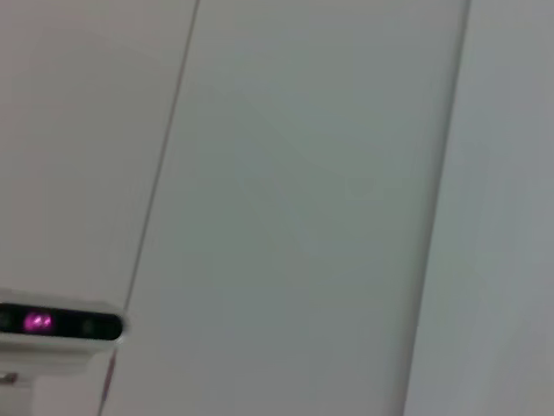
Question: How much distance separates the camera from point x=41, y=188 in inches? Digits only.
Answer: 27.9

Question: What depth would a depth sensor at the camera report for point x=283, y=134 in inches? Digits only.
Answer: 31.6

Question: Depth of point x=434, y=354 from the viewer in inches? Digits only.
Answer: 32.7

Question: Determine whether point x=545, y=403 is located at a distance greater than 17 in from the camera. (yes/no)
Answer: yes

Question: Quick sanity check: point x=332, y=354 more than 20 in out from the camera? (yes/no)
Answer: yes

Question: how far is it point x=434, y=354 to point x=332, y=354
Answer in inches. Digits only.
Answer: 4.9

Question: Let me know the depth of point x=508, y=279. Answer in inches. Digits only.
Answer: 30.4

